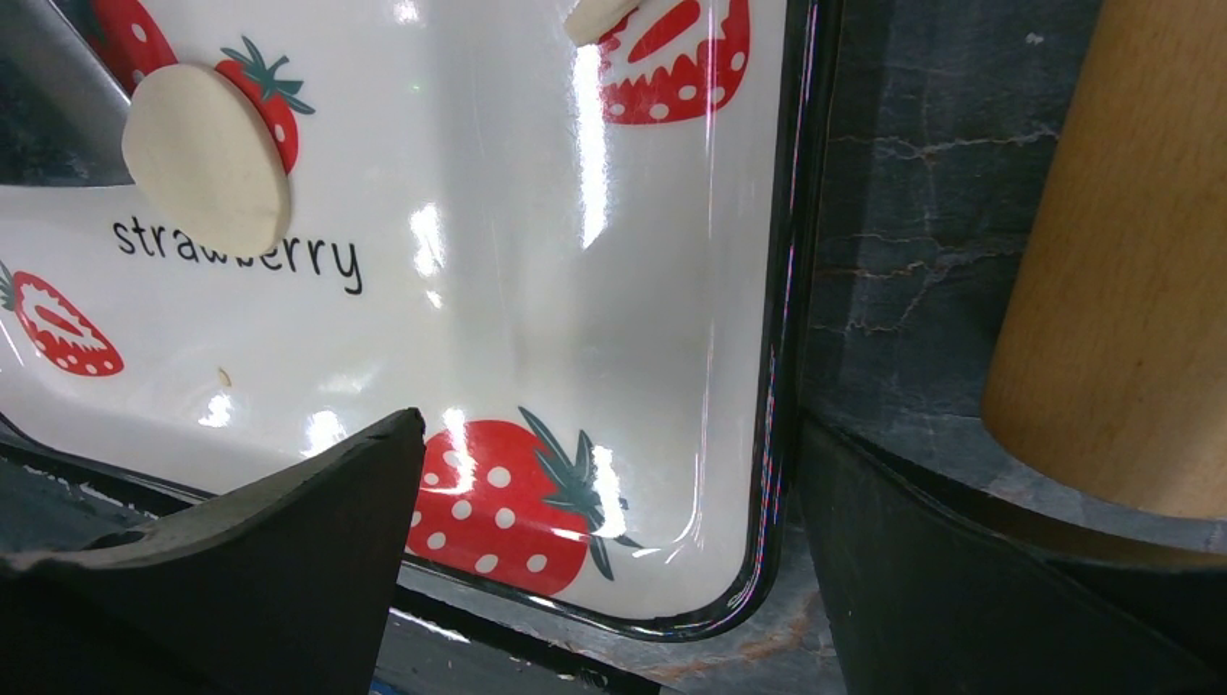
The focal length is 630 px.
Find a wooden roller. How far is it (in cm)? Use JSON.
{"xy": [1106, 394], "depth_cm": 8.9}
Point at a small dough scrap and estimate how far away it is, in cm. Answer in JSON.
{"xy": [201, 159], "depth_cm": 18.0}
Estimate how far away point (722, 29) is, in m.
0.12
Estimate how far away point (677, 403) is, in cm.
15.8
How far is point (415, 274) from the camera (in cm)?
17.2
